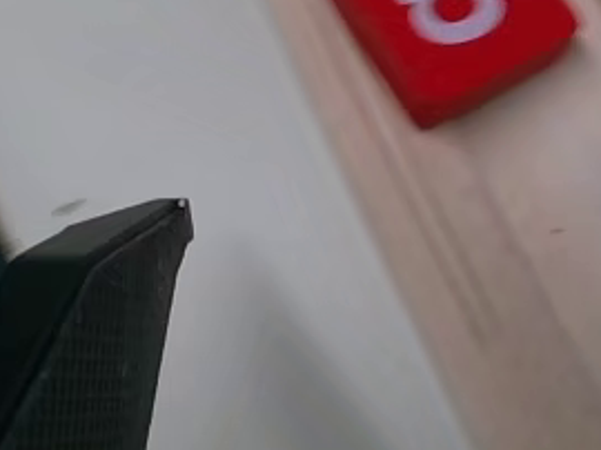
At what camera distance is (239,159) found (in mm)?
143

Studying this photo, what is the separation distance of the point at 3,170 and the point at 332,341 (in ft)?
0.21

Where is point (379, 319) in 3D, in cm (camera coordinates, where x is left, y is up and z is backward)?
(-1.2, -1.4, -13.5)

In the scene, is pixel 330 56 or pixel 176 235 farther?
pixel 330 56

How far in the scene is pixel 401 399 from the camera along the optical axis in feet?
0.43

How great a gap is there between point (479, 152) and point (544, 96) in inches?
0.58

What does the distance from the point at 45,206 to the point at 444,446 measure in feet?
0.25

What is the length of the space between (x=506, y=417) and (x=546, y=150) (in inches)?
1.68

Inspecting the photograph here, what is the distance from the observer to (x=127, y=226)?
9.4 centimetres

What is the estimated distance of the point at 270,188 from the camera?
0.464 ft

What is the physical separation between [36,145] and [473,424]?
0.276ft

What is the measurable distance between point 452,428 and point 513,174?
4.1 centimetres

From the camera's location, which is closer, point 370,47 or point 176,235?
point 176,235

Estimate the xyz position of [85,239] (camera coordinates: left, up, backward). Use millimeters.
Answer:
(21, -1, -89)

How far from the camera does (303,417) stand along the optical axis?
0.13 m

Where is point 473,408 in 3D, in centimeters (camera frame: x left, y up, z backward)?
(-2.6, -2.7, -13.2)

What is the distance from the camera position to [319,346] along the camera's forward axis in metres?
0.14

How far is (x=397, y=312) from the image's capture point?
135 millimetres

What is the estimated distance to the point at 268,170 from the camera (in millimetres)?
142

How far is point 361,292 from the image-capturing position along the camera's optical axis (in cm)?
13.6
